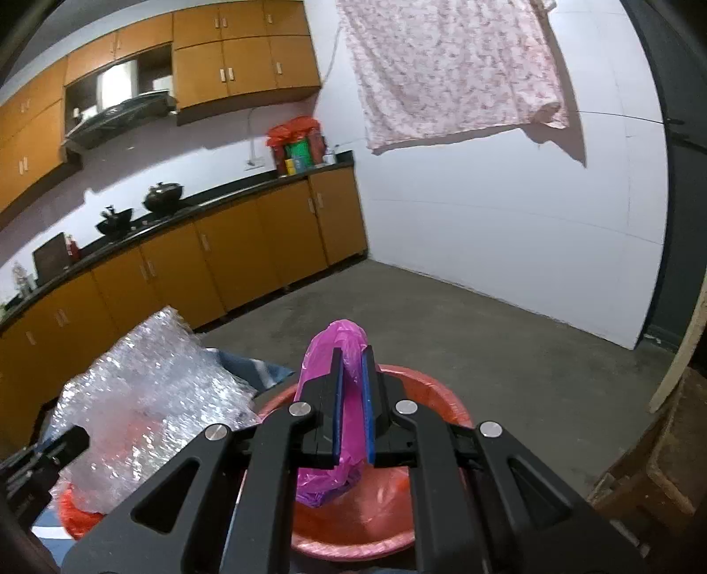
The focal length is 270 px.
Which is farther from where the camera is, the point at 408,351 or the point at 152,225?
the point at 152,225

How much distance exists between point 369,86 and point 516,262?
1308mm

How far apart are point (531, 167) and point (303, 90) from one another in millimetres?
1762

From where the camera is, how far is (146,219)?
1357mm

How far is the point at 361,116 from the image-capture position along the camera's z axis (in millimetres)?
1548

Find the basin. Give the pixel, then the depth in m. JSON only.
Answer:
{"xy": [442, 398], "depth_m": 0.308}

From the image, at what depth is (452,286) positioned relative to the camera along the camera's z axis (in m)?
1.521

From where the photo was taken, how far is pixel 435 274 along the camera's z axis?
64.22 inches

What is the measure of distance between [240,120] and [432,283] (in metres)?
1.932

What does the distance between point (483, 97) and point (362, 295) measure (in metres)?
1.275

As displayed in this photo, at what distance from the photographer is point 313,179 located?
1716 mm

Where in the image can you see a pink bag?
(329, 477)

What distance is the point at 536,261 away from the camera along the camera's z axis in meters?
1.021

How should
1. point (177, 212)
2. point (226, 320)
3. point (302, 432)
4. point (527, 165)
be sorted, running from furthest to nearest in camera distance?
1. point (226, 320)
2. point (177, 212)
3. point (527, 165)
4. point (302, 432)

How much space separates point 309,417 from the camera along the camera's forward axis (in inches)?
2.78

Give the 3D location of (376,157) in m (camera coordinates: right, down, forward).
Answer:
(0.151, -0.827, 1.605)

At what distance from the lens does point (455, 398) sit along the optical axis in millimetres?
301

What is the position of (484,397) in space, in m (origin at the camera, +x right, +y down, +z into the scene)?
(0.451, 0.380, 0.806)

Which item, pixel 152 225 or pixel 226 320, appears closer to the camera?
pixel 152 225
